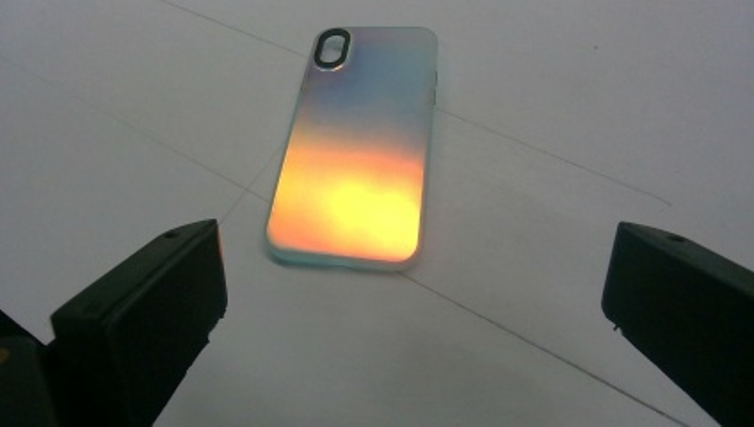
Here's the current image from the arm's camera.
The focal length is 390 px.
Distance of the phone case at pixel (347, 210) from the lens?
19.0 centimetres.
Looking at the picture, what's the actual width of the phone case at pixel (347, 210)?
7.6 centimetres.
